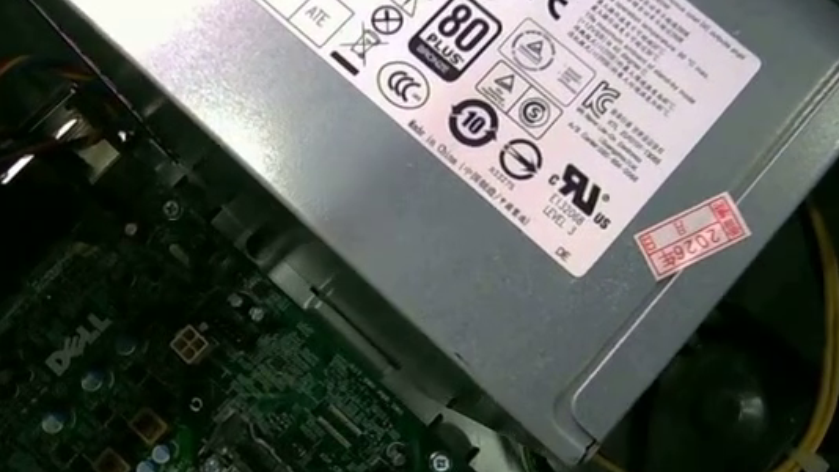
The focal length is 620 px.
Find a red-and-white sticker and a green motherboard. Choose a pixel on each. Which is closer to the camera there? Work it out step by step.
Red-and-white sticker: pixel (682, 239), depth: about 8.5 cm
Green motherboard: pixel (148, 413), depth: about 21.3 cm
Compare the depths: 8.5 < 21.3
Closer to the camera: red-and-white sticker
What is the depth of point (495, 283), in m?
0.08
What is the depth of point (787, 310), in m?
0.21
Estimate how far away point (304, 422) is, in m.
0.22
